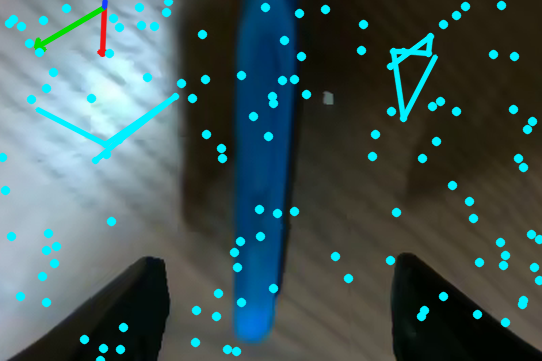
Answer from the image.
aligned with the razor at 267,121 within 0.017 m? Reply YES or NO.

NO

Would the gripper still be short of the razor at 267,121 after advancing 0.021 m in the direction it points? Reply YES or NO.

NO

